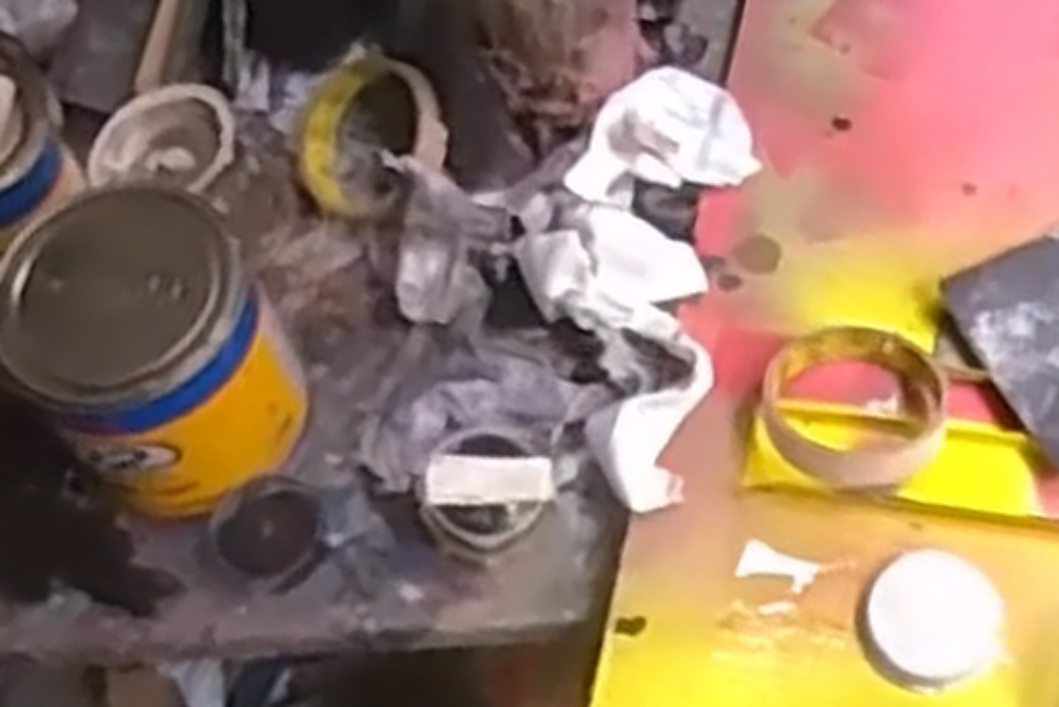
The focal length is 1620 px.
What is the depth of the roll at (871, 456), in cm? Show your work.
Edge pixels: (754, 409), (947, 409)
Real size ≈ 8.8 cm
Size in pixels = 947 - 754 = 193 px
Depth = focal length * real size / size in pixels = 1620 * 8.8 / 193 = 73.9 cm
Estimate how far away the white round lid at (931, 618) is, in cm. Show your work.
Edge pixels: (856, 618), (1007, 618)
Real size ≈ 6.5 cm
Size in pixels = 1007 - 856 = 151 px
Depth = focal length * real size / size in pixels = 1620 * 6.5 / 151 = 69.7 cm
